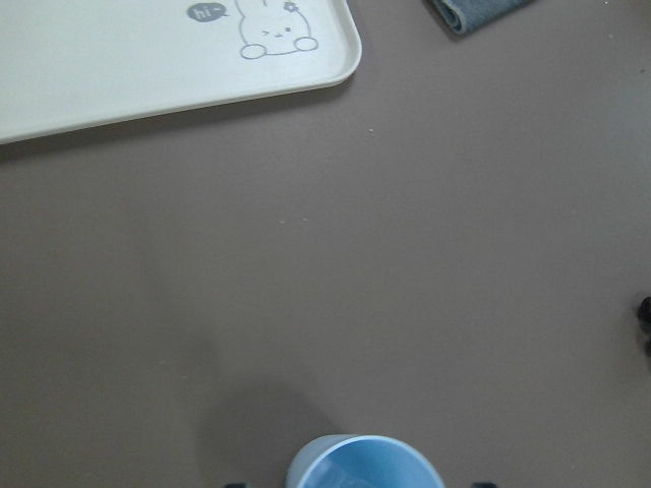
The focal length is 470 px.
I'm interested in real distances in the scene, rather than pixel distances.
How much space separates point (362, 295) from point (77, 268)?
175 millimetres

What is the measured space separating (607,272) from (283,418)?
265mm

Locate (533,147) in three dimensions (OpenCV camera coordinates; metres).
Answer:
(0.163, -0.078, 0.372)

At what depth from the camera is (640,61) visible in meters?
0.421

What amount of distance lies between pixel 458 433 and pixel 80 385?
230 millimetres

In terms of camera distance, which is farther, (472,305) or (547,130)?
(547,130)

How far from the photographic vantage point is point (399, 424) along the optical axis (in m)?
0.298

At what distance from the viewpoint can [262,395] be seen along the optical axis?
284 millimetres

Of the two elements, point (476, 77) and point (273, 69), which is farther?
point (476, 77)

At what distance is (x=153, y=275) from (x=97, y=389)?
71 millimetres

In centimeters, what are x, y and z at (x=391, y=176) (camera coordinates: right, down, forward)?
(4.7, -5.0, 33.8)

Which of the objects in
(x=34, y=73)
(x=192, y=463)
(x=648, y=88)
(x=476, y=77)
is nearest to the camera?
(x=192, y=463)

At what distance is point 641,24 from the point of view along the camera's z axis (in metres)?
0.433

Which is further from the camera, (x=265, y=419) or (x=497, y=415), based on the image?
(x=497, y=415)

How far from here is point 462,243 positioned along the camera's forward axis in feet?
1.108

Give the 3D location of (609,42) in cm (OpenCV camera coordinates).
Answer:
(25.2, -18.2, 41.8)

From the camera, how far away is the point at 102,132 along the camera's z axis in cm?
30.1

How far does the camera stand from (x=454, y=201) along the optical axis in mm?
345

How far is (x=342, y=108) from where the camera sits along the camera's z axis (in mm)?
343

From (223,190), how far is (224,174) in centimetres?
1.1

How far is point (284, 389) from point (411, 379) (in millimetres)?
83

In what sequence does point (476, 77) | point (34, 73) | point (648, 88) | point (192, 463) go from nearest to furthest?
point (192, 463) < point (34, 73) < point (476, 77) < point (648, 88)

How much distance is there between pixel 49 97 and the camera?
0.294 metres
